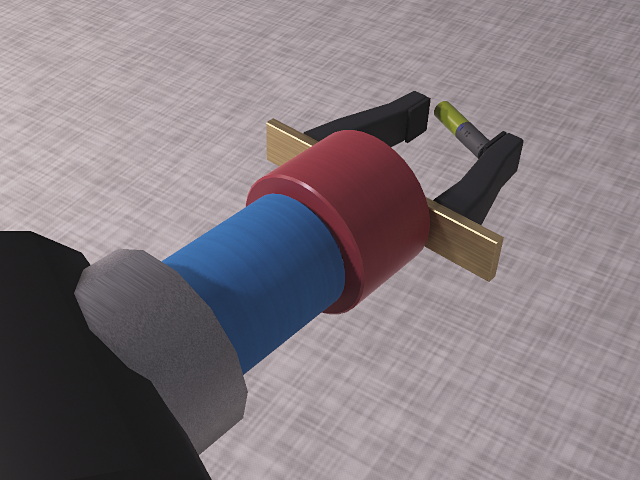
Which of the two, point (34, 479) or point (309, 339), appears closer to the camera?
point (34, 479)

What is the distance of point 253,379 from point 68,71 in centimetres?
56.1

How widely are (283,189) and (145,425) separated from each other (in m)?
0.14

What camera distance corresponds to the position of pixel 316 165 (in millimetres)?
363

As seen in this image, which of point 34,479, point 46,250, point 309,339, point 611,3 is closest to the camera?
point 34,479

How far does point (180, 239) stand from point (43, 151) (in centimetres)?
23.0

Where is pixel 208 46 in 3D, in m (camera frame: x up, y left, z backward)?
(0.251, 0.145, -1.122)

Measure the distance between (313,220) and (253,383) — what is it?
0.39m

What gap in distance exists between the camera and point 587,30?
1.11 meters

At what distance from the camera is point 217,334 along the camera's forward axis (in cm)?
29.9

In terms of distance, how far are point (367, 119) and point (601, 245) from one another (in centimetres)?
46.0

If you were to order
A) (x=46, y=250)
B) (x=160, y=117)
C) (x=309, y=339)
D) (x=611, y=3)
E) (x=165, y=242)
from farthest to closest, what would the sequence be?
(x=611, y=3) > (x=160, y=117) > (x=165, y=242) > (x=309, y=339) > (x=46, y=250)

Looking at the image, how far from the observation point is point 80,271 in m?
0.31

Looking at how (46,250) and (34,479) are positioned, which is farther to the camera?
(46,250)

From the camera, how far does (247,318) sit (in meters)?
0.32

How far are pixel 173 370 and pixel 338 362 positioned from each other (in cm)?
45.0

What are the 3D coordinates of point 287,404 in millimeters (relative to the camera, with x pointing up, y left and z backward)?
(-133, 26, -698)

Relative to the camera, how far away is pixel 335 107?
3.305 ft

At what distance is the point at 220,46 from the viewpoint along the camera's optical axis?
1.12m

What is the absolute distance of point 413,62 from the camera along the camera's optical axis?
1073 mm

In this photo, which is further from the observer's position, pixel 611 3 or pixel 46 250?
pixel 611 3

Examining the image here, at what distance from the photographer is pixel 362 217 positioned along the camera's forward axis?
353 mm

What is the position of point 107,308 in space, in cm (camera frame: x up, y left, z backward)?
(-2.3, 7.1, -28.8)
